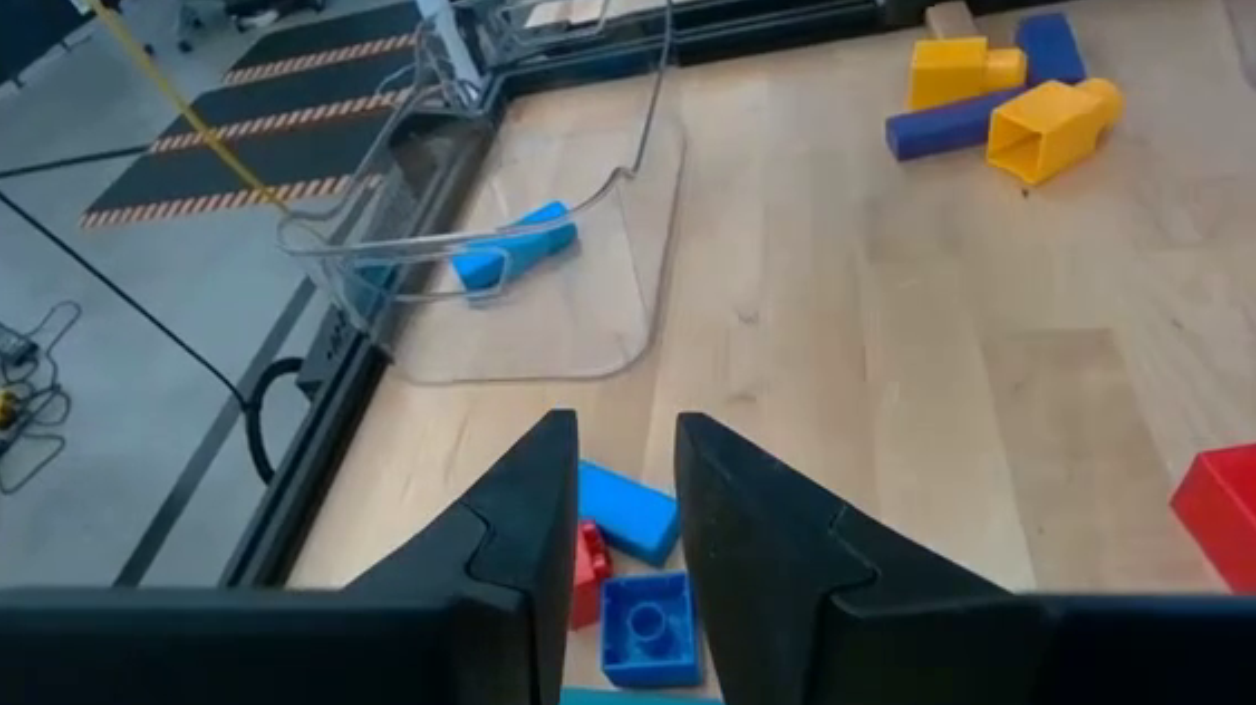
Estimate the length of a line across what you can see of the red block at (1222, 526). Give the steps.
True size ≈ 3.9 cm
Edge pixels: (1222, 449), (1222, 574)
Apparent size = 574 - 449 = 125 px
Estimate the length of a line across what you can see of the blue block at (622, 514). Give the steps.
True size ≈ 2.7 cm
Edge pixels: (609, 543), (637, 482)
Apparent size = √((637 - 609)² + (543 - 482)²) = 67 px
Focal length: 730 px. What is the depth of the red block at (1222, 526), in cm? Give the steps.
Distance = focal length × true size / apparent size = 730 × 3.9 / 125 = 22.8 cm
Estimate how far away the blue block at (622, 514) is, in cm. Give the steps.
Distance = focal length × true size / apparent size = 730 × 2.7 / 67 = 29.4 cm
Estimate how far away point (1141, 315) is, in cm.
29.4
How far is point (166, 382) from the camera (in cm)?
193.5
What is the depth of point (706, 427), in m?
0.098
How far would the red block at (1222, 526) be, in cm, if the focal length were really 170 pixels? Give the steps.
Distance = focal length × true size / apparent size = 170 × 3.9 / 125 = 5.3 cm
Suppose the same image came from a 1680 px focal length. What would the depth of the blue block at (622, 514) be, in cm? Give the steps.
Distance = focal length × true size / apparent size = 1680 × 2.7 / 67 = 67.7 cm
